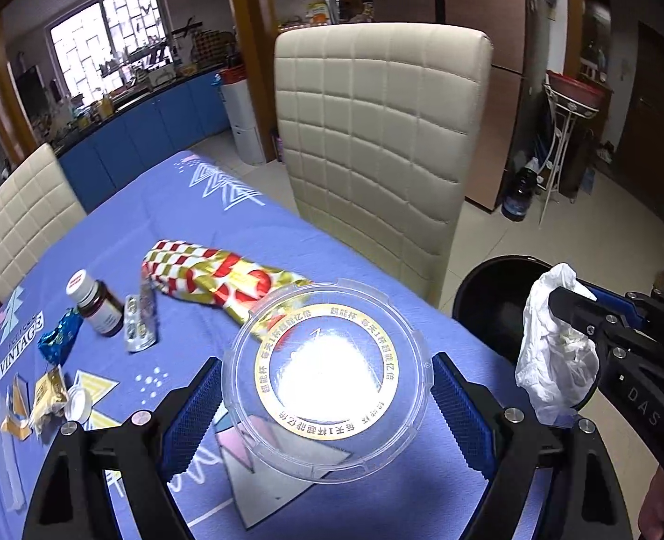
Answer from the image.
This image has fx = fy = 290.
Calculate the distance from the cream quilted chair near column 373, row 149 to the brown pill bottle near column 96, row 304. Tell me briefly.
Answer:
My estimate is 40.2 cm.
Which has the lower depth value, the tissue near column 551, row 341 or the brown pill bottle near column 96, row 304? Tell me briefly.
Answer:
Should be the tissue.
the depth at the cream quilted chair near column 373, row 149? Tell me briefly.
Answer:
Around 39.5 cm.
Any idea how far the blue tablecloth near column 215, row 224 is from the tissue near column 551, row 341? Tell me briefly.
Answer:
Looks like 34.0 cm.
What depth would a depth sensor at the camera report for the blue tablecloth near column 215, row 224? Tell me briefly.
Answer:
Maybe 31.9 cm.
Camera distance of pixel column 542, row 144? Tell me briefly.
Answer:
About 131.0 cm from the camera.
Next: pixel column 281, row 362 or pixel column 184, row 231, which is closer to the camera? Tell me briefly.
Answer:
The closer one is pixel column 281, row 362.
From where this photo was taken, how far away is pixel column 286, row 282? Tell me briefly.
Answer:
About 23.5 cm from the camera.
